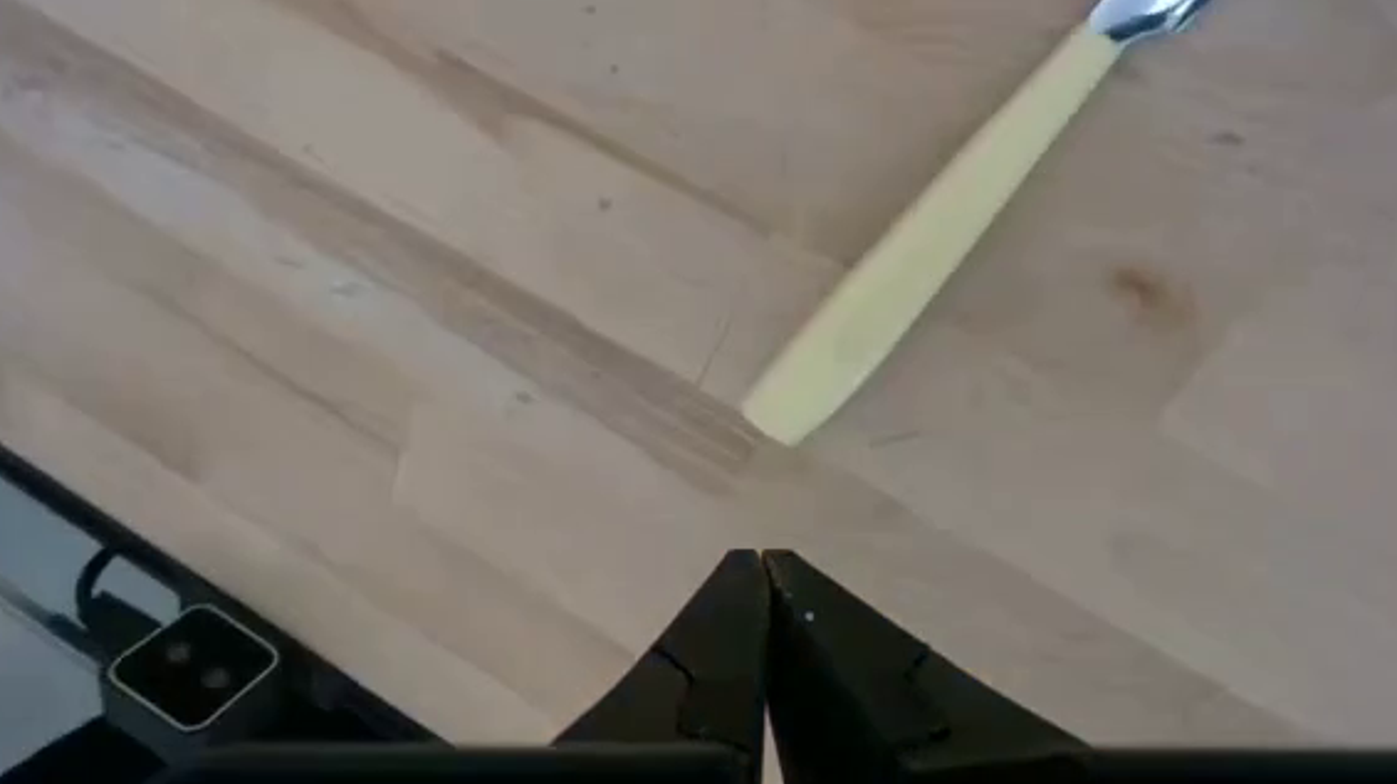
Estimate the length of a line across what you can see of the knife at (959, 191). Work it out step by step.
Physical size ≈ 1.5 cm
Edge pixels: (940, 174), (993, 222)
Size in the image = √((993 − 940)² + (222 − 174)²) = 72 px
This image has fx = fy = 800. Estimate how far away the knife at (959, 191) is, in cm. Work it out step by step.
Distance from the camera = focal length × physical size ÷ size in the image = 800 × 1.5 ÷ 72 = 16.7 cm
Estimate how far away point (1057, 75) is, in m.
0.16
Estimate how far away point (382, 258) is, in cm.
23.6
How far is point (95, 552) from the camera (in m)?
0.35
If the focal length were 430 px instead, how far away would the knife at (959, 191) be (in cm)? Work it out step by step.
Distance from the camera = focal length × physical size ÷ size in the image = 430 × 1.5 ÷ 72 = 9.0 cm
